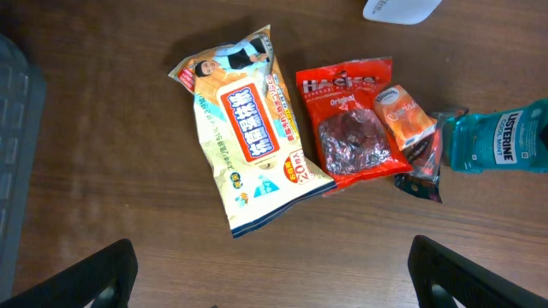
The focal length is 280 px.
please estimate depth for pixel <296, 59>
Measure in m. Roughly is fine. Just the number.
0.37

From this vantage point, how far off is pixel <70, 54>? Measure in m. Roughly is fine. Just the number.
0.34

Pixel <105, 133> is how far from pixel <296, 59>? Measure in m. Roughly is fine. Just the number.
0.26

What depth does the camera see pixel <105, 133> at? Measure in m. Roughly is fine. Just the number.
0.34

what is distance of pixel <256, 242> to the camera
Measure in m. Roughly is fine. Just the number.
0.35

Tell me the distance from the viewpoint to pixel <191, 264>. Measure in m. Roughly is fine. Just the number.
0.34

